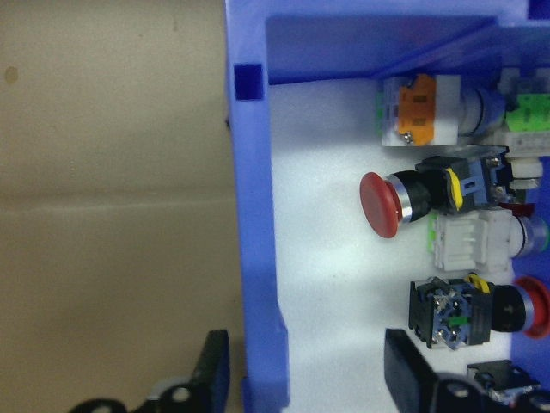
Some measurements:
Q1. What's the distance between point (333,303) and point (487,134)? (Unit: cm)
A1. 13.6

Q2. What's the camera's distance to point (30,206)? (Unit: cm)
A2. 22.8

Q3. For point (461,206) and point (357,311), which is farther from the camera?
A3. point (357,311)

